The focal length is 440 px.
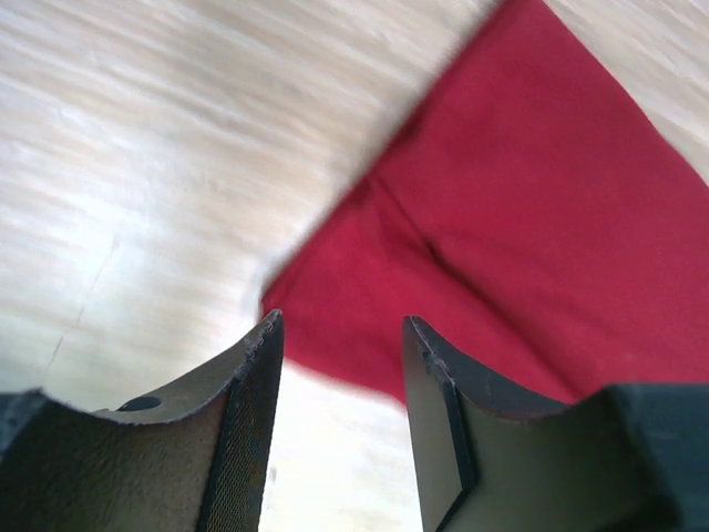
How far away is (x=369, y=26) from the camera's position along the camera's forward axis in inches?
8.44

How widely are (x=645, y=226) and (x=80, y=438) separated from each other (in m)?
0.310

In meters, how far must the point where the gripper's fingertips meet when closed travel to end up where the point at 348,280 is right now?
0.111

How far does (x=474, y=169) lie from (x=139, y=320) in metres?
0.215

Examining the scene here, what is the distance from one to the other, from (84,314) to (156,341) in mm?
43

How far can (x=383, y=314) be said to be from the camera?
0.882ft

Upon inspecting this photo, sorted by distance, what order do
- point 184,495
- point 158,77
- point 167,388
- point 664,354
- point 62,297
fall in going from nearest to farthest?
point 184,495
point 167,388
point 158,77
point 62,297
point 664,354

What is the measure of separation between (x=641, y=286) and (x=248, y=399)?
28.4cm

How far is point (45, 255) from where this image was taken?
238 millimetres

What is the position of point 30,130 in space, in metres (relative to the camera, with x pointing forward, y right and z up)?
(0.215, -0.163, 0.069)

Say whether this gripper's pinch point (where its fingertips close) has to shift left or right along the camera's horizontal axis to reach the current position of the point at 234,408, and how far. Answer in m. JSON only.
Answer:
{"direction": "left", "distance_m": 0.019}

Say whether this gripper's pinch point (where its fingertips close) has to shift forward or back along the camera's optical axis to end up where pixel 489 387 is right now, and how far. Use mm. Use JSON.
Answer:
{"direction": "back", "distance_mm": 65}

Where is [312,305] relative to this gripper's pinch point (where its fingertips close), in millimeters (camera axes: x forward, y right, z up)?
(113, -22, -4)

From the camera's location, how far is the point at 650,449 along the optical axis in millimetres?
33

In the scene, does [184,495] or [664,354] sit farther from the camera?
[664,354]

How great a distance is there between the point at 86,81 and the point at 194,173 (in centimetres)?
6.4

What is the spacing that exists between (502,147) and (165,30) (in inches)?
7.17

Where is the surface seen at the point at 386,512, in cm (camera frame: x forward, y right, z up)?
(33.9, 2.4, -19.2)

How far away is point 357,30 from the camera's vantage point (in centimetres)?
21.5

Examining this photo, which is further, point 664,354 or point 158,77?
point 664,354

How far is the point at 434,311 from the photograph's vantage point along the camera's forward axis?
27.3cm

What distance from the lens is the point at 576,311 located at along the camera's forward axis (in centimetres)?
28.2

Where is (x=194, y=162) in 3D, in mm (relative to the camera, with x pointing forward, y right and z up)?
(229, -85, 56)

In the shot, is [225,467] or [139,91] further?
[139,91]

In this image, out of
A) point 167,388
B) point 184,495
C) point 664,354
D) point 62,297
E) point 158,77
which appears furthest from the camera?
point 664,354

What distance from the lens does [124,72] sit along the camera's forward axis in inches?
8.27

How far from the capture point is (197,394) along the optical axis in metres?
0.080
